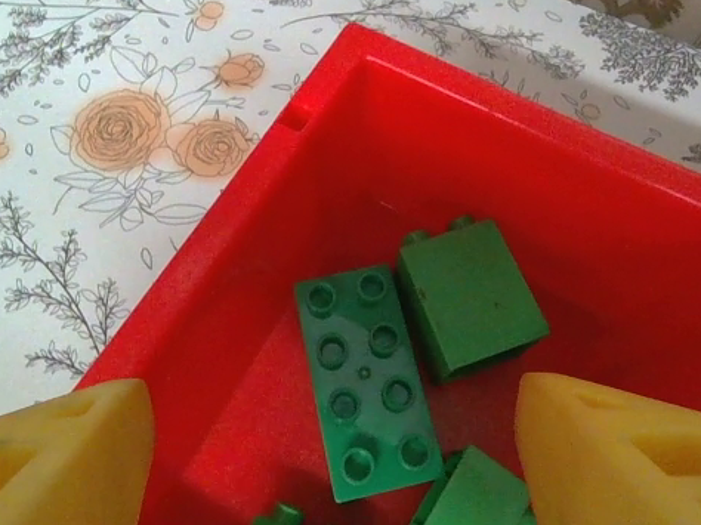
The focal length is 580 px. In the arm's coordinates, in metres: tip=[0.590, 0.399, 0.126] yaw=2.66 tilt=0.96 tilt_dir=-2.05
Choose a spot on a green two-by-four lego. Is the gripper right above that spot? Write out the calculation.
Green two-by-four lego: at (367, 382)
Where the gripper would land: (338, 450)
Gap right in the image ≈ 0.009 m
Gap up in the image ≈ 0.017 m
Image right, in the arm's axes = (cos(yaw), sin(yaw)) = (cos(2.66), sin(2.66)) = (-0.886, 0.463)
Image up, in the arm's axes = (-sin(yaw), cos(yaw)) = (-0.463, -0.886)
Move = gap right * image right + gap up * image up = 0.009 * (-0.886, 0.463) + 0.017 * (-0.463, -0.886) = (-0.016, -0.011) m
Goal = tip + move = (0.590, 0.399) + (-0.016, -0.011) = (0.574, 0.388) m
Distance to move = sqrt((-0.016)^2 + (-0.011)^2) = 0.019 m
Lined up (within 0.02 m)? 0.019 < 0.02, so yes
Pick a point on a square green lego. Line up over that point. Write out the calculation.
Square green lego: at (472, 297)
Where the gripper would land: (338, 450)
Gap right in the image ≈ 0.040 m
Gap up in the image ≈ 0.038 m
Image right, in the arm's axes = (cos(yaw), sin(yaw)) = (cos(2.66), sin(2.66)) = (-0.886, 0.463)
Image up, in the arm's axes = (-sin(yaw), cos(yaw)) = (-0.463, -0.886)
Move = gap right * image right + gap up * image up = 0.040 * (-0.886, 0.463) + 0.038 * (-0.463, -0.886) = (-0.053, -0.015) m
Goal = tip + move = (0.590, 0.399) + (-0.053, -0.015) = (0.537, 0.384) m
Distance to move = sqrt((-0.053)^2 + (-0.015)^2) = 0.055 m
Lined up to begin with (within 0.02 m)? 0.055 >= 0.02, so no
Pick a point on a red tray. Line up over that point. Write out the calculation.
Red tray: at (222, 303)
Where the gripper would land: (338, 450)
Gap right in the image ≈ -0.027 m
Gap up in the image ≈ 0.029 m
Image right, in the arm's axes = (cos(yaw), sin(yaw)) = (cos(2.66), sin(2.66)) = (-0.886, 0.463)
Image up, in the arm's axes = (-sin(yaw), cos(yaw)) = (-0.463, -0.886)
Move = gap right * image right + gap up * image up = -0.027 * (-0.886, 0.463) + 0.029 * (-0.463, -0.886) = (0.010, -0.038) m
Goal = tip + move = (0.590, 0.399) + (0.010, -0.038) = (0.600, 0.361) m
Distance to move = sqrt(0.010^2 + (-0.038)^2) = 0.039 m
Lined up to begin with (within 0.02 m)? 0.039 >= 0.02, so no
